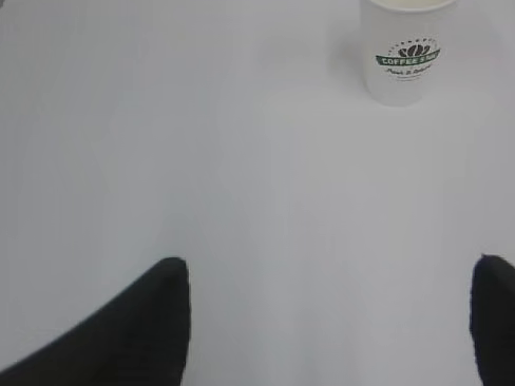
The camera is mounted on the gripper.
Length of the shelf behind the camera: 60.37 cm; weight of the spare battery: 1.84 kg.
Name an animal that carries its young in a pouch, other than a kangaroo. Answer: A wombat carries its young in a pouch.
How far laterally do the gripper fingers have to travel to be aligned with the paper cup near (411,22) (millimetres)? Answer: Right: 57mm.
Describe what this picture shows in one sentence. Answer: A white paper cup with a green and black coffee logo stands near the top right of a plain, pale surface, with dark gripper fingers at the lower left and right edges.
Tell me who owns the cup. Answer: Can't tell from the photo.
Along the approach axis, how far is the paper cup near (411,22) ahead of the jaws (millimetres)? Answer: About 273mm.
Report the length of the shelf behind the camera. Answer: 60.37 cm.
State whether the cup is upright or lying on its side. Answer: Upright.
